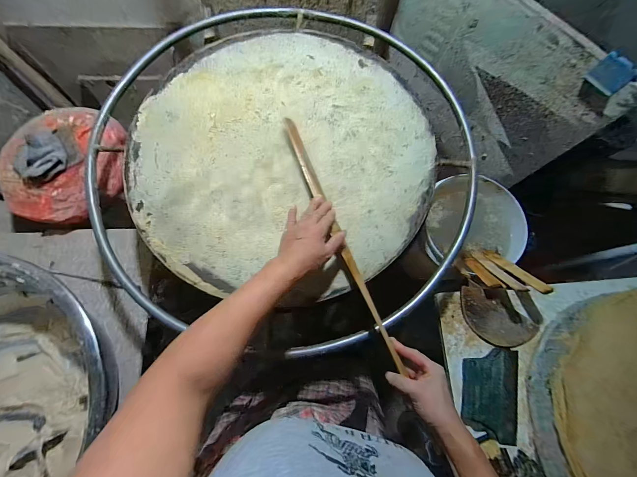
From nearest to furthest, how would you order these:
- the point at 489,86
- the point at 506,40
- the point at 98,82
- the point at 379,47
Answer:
the point at 506,40, the point at 489,86, the point at 379,47, the point at 98,82

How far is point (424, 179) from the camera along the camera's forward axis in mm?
572

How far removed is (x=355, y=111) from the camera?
612mm

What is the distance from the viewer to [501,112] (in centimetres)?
77.5

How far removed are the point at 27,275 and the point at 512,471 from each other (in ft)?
3.48

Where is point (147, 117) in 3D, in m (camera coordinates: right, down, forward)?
(-0.368, -0.260, 0.603)

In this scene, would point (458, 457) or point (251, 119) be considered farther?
point (251, 119)

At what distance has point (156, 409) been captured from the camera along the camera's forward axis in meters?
0.24

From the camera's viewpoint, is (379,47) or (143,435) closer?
(143,435)

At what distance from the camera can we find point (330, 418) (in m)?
0.44

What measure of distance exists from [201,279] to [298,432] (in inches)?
13.24

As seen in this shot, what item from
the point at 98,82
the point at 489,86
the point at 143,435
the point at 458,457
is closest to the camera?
the point at 143,435

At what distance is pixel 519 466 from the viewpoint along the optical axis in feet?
1.98

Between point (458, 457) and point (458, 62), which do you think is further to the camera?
point (458, 62)

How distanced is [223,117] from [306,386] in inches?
26.04

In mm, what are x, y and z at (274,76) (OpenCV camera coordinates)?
(-100, -367, 637)

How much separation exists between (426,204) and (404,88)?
11.22 inches

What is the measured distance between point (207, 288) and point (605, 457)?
920mm

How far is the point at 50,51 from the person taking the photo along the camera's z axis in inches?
35.57

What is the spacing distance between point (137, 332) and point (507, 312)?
0.90 m

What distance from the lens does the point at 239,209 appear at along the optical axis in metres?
0.55

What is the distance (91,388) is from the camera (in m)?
0.50

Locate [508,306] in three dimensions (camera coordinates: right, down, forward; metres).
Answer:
(0.467, 0.167, 0.688)
